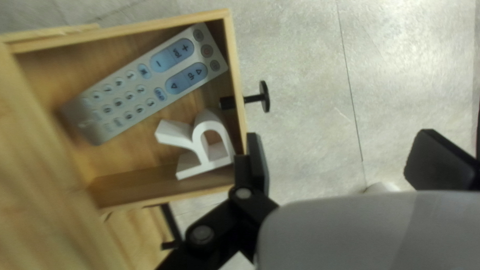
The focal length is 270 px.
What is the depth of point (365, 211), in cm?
7.7
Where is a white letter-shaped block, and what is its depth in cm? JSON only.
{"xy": [200, 145], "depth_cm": 25.0}
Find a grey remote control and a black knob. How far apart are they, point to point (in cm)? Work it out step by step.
Grey remote control: at (145, 82), depth: about 23.8 cm
Black knob: at (265, 97), depth: about 24.9 cm
Offset across the image: about 10.8 cm
Depth offset = 24.9 - 23.8 = 1.1 cm
Total distance = sqrt(offset across the image^2 + depth offset^2) = sqrt(10.8^2 + 1.1^2) = 10.9 cm
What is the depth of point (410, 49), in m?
0.34
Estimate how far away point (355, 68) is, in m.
0.34
